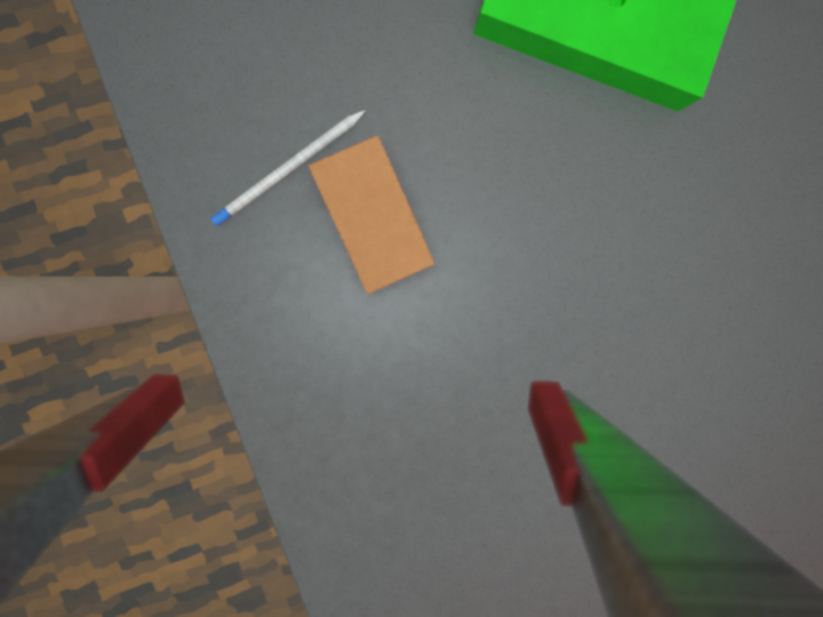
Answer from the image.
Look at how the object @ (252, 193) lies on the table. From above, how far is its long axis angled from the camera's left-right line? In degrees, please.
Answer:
37
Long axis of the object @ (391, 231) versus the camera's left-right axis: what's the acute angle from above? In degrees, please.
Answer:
66
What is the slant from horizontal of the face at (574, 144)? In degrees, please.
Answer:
0
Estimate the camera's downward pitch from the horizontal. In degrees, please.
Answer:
84
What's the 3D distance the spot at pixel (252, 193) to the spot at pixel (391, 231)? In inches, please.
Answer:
4.5
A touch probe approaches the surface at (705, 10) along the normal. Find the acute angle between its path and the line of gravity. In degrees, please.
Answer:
0
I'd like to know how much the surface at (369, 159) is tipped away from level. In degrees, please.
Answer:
0
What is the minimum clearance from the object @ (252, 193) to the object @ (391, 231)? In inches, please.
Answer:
0.5
